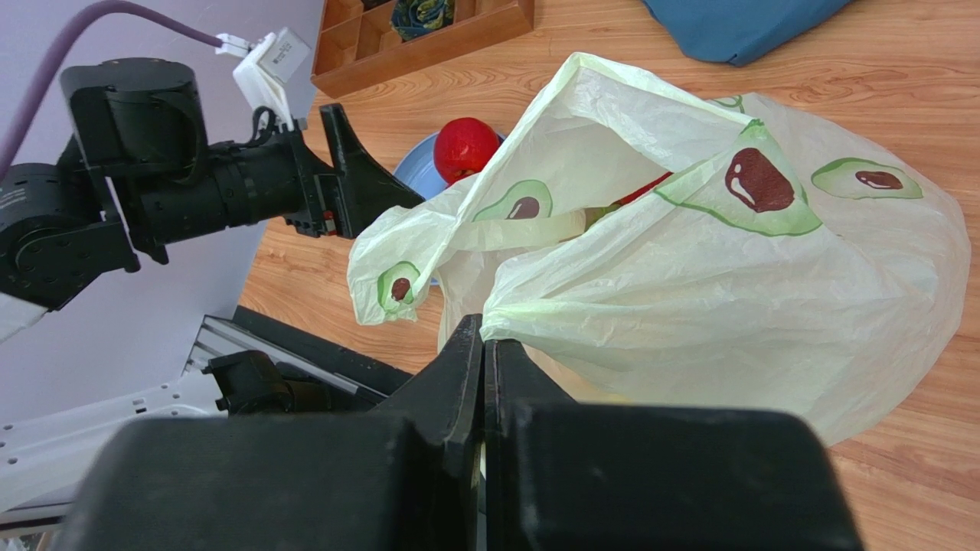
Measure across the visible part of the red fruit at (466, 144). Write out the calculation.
True span ≈ 7.4 cm
Endpoints: (434, 161), (494, 131)
Span in pixels = √((494 - 434)² + (161 - 131)²) = 67 px
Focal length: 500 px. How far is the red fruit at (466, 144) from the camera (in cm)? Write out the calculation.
Distance from the camera = focal length × true span / span in pixels = 500 × 7.4 / 67 = 55.2 cm
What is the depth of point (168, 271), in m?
0.720
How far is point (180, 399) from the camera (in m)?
0.460
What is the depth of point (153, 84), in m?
0.284
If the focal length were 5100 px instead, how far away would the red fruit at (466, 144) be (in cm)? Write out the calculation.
Distance from the camera = focal length × true span / span in pixels = 5100 × 7.4 / 67 = 563.3 cm
